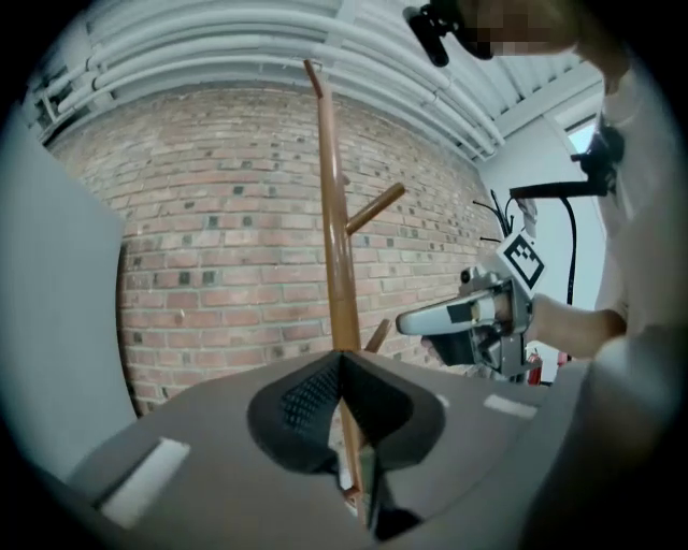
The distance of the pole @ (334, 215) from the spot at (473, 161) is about 2.465 meters.
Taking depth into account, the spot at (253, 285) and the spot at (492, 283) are 0.520 meters apart.
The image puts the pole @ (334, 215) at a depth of 0.191 meters.
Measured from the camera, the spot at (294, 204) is 0.523 meters away.
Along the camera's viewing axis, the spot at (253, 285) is 0.441 meters out.
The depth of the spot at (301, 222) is 0.524 meters.
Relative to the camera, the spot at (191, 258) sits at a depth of 0.380 meters.
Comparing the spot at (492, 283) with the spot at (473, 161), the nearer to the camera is the spot at (492, 283).
